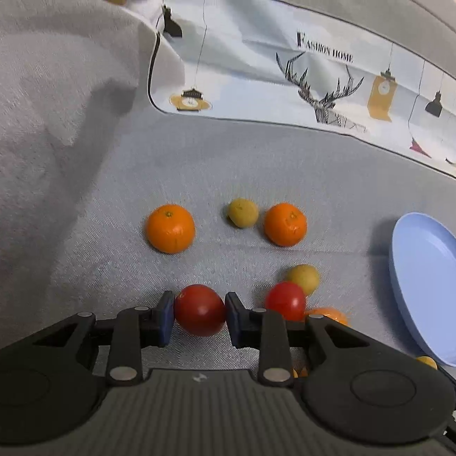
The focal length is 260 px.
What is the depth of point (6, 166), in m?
0.10
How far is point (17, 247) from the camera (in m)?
0.11
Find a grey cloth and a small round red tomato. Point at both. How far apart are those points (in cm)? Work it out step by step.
Grey cloth: at (52, 154), depth ≈ 12.9 cm
Small round red tomato: at (200, 312), depth ≈ 13.4 cm
Offset in the image plane ≈ 12.4 cm
Depth offset = 13.4 - 12.9 = 0.5 cm
Total distance = √(offset in the image plane² + depth offset²) = √(12.4² + 0.5²) = 12.4 cm
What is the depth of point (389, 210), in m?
0.27
